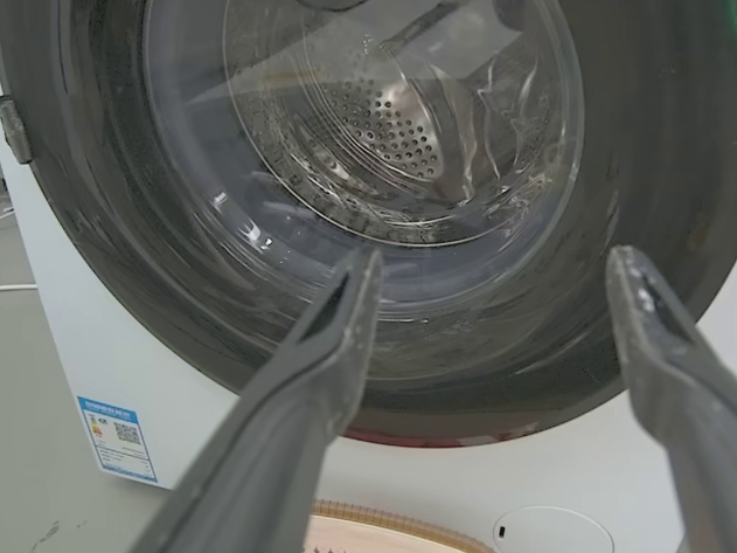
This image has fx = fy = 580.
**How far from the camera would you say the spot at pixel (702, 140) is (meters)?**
around 0.268 m

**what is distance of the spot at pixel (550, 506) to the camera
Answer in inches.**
around 20.5 in

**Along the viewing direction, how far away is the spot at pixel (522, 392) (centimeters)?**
around 38.9 cm

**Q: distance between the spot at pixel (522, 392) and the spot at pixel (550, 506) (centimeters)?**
around 19.7 cm

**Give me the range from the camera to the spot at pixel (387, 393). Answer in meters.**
around 0.437 m

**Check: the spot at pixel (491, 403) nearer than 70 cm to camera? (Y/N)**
Y

